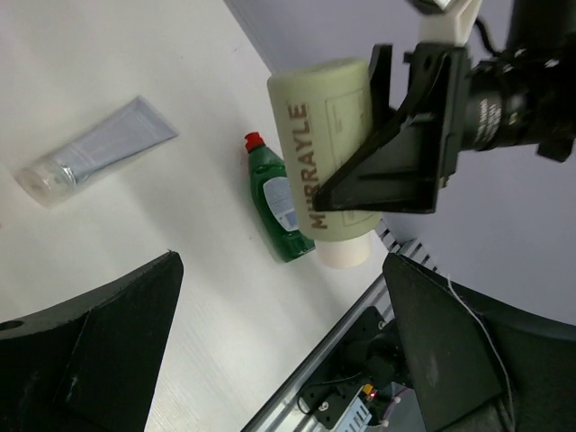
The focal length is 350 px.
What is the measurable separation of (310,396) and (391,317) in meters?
0.216

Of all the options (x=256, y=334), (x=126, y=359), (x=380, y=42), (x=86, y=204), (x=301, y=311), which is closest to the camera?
(x=126, y=359)

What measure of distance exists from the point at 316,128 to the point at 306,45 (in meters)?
0.549

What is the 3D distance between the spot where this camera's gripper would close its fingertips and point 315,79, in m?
0.125

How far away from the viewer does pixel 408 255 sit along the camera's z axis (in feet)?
2.308

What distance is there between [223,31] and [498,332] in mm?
686

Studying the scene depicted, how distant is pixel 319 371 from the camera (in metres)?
0.503

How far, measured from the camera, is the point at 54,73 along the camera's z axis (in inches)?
17.44

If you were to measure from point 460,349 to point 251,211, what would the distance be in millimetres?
461

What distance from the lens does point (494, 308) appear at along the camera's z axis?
0.290 ft

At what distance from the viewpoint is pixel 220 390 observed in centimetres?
42.5

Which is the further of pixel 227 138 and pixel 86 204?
pixel 227 138

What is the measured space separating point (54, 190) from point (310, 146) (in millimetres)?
291

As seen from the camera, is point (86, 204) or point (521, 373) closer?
point (521, 373)

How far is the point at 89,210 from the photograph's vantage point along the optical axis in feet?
1.351

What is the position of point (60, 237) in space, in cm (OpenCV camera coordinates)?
(-25.4, 2.0, 38.6)

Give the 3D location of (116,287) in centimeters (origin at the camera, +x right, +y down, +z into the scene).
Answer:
(-5.2, 2.1, 10.5)

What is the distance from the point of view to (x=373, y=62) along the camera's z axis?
28.3 cm

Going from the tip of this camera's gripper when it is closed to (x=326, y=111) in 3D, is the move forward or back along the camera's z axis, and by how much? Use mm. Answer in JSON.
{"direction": "forward", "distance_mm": 73}

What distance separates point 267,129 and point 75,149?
0.311 m

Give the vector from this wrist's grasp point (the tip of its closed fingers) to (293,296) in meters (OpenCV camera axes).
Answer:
(0.009, 0.096, 0.378)

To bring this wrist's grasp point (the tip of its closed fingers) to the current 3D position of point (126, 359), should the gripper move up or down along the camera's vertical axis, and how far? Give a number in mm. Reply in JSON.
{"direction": "down", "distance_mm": 21}

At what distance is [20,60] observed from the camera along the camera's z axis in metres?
0.426

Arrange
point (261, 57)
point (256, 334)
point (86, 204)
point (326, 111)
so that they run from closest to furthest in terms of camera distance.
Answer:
point (326, 111) < point (86, 204) < point (256, 334) < point (261, 57)

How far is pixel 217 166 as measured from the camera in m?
0.530

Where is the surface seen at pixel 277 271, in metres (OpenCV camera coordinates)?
(-0.017, 0.078, 0.525)

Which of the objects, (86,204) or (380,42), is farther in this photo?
(380,42)
